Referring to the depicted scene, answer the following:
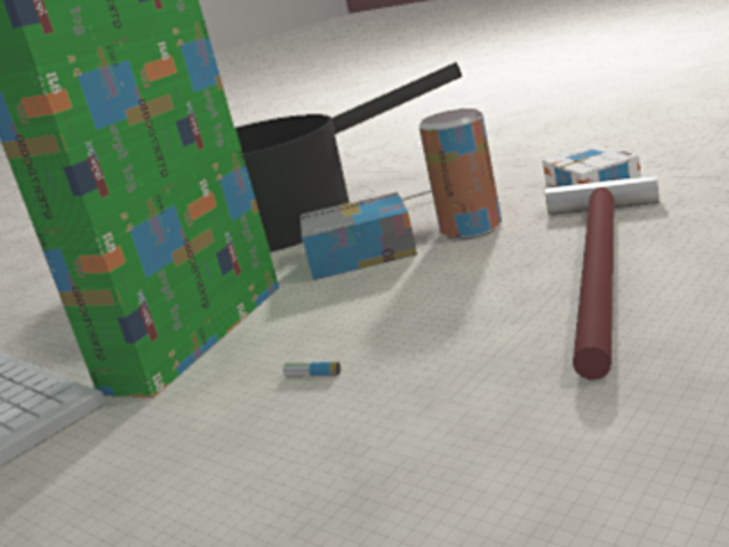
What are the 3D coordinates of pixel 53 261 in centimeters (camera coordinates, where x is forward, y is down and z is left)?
(60.9, -1.0, 23.3)

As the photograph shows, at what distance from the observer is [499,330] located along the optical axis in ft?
1.967

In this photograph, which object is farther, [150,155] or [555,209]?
[555,209]

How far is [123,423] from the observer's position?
60.3cm

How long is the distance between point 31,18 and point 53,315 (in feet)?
1.329

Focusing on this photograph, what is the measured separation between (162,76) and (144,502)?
33.1 cm

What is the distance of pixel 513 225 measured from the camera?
797 millimetres

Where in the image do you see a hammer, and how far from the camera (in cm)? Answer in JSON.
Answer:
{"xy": [598, 263], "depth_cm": 60.7}

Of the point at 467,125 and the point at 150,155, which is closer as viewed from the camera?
the point at 150,155

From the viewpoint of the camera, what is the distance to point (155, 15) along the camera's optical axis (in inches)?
24.99

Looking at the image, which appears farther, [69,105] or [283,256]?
[283,256]

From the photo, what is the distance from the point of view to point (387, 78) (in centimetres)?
194.0

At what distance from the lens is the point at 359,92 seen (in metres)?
1.823

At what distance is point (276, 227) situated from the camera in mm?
880

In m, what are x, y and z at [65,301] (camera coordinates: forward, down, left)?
(0.623, 0.020, 0.227)

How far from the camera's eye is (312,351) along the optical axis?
2.099 ft

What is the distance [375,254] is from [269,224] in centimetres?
15.7

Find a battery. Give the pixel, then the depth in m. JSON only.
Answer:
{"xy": [312, 369], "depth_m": 0.595}

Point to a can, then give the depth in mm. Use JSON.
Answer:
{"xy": [461, 173], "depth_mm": 759}

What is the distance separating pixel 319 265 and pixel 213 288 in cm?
12.1
